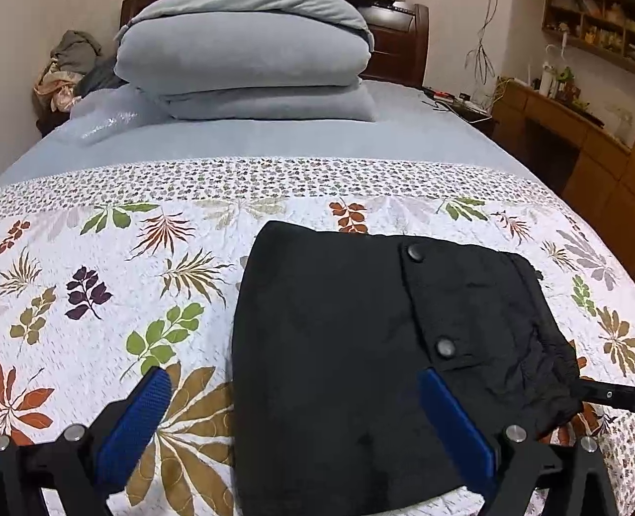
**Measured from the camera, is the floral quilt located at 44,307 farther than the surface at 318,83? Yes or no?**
No

